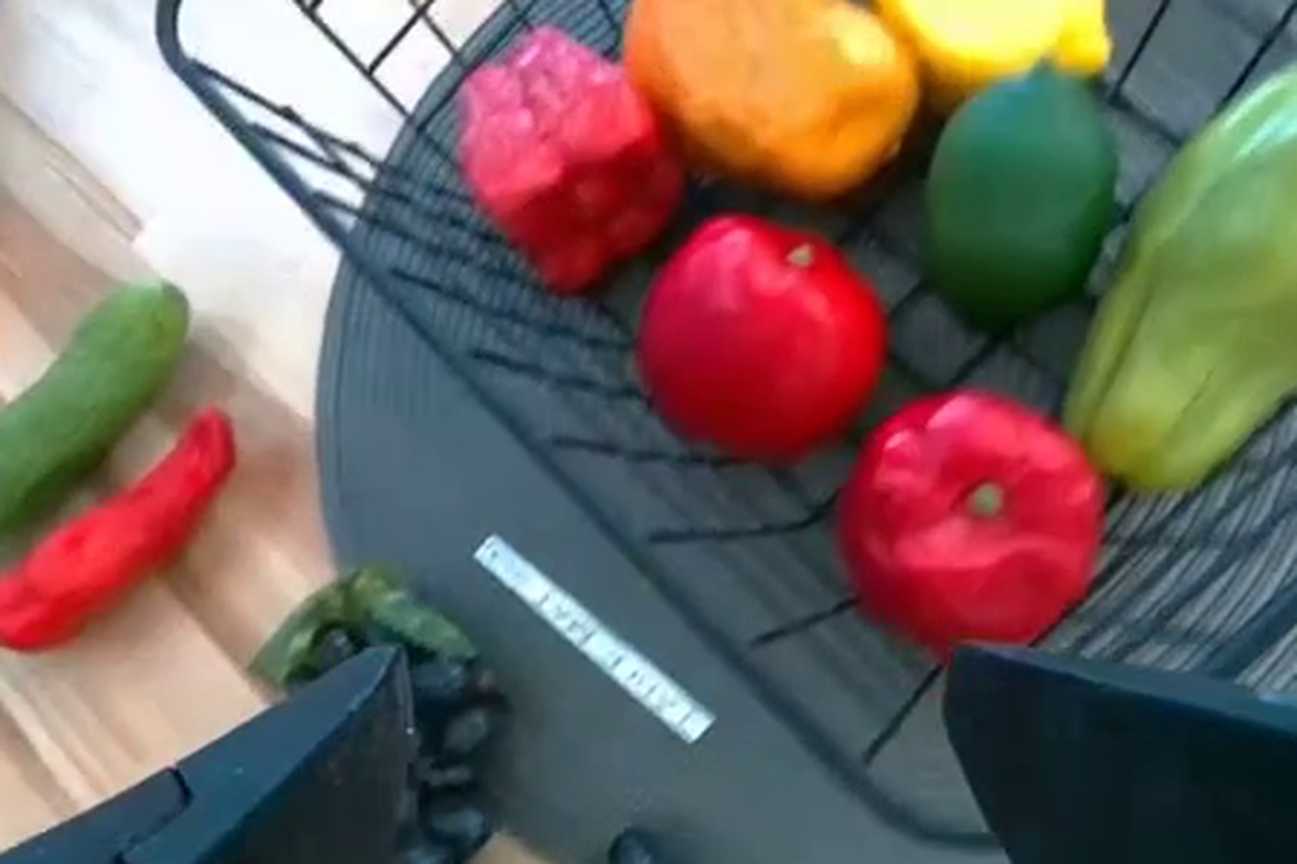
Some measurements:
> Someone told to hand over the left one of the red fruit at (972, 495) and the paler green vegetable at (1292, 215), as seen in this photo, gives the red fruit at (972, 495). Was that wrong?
no
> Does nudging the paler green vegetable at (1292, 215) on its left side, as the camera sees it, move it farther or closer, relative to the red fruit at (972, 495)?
farther
